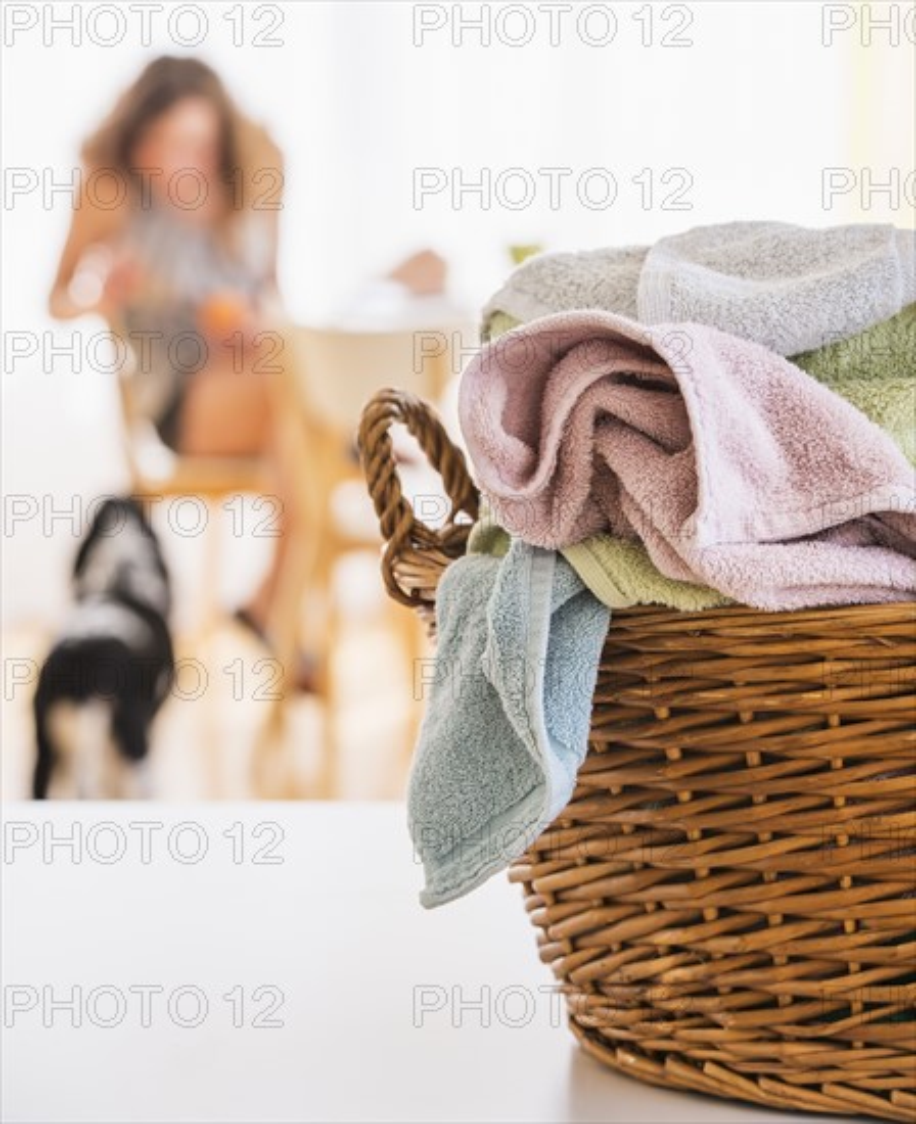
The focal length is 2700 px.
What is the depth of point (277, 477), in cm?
450.6
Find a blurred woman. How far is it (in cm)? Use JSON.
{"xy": [189, 270], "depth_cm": 461.9}
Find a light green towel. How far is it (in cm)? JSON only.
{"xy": [610, 571], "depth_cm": 167.9}
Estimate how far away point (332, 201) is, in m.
4.956
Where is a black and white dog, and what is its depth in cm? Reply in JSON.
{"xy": [107, 663], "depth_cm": 452.1}
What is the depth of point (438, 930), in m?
1.945
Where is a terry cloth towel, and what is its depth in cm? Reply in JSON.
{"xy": [501, 714], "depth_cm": 170.8}
